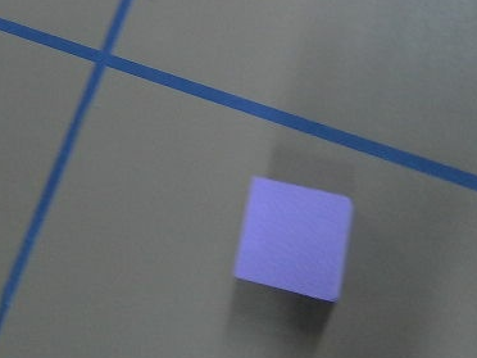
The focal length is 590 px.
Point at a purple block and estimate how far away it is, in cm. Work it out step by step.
Position in the image: (296, 225)
Opposite edges: (242, 227), (345, 250)
Size in the image = √((345 − 242)² + (250 − 227)²) = 106 px
Real size ≈ 6.2 cm
Depth = focal length × real size ÷ size in the image = 590 × 6.2 ÷ 106 = 34.5 cm
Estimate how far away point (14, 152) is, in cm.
45.7
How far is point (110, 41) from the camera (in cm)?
46.4
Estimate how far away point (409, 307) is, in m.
0.39
